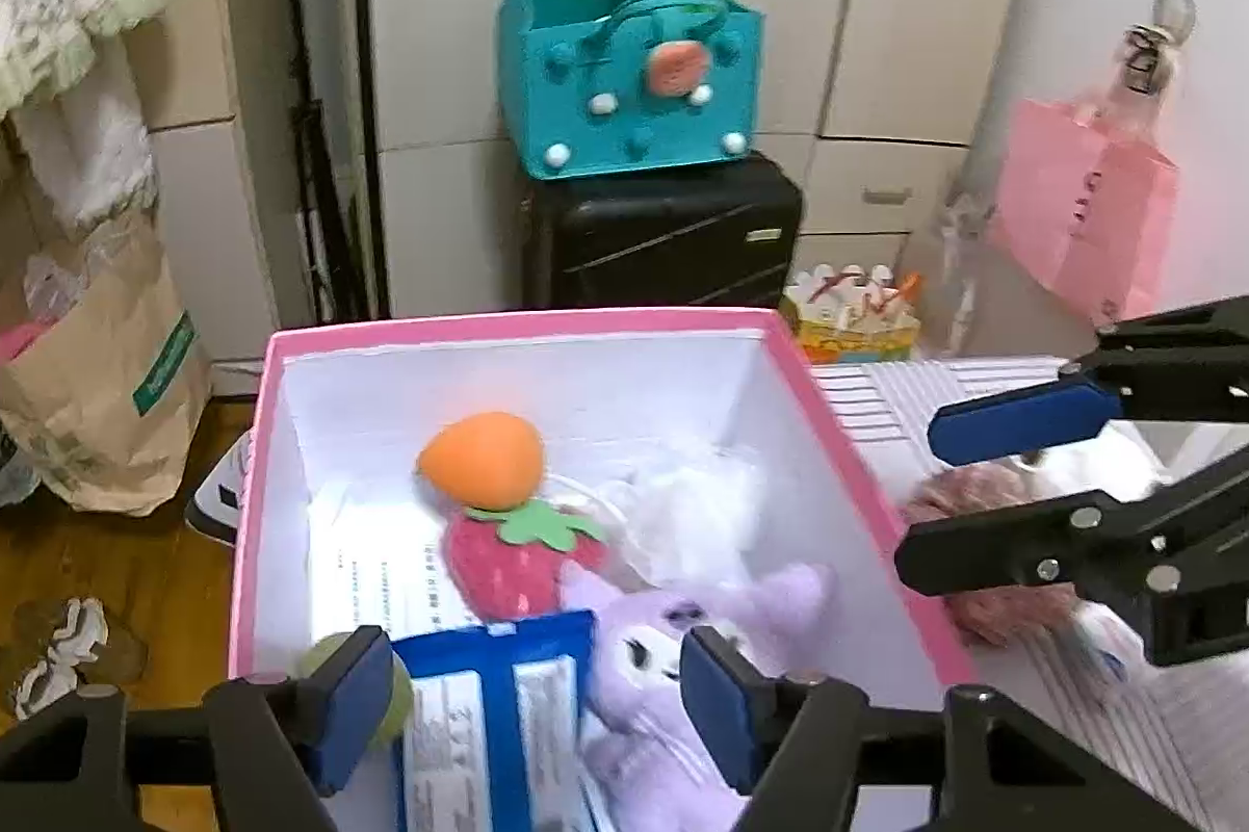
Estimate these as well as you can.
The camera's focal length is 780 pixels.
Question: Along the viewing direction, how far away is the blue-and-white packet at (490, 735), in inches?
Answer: Somewhere near 10.6 in.

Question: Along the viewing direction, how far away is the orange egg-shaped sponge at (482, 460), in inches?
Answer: Somewhere near 12.1 in.

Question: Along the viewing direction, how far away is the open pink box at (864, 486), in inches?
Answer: Somewhere near 9.7 in.

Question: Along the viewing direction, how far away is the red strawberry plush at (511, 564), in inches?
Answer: Somewhere near 12.0 in.

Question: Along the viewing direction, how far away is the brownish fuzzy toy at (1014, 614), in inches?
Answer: Somewhere near 11.8 in.

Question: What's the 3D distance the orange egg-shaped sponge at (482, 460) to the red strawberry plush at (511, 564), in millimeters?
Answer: They're about 43 mm apart.

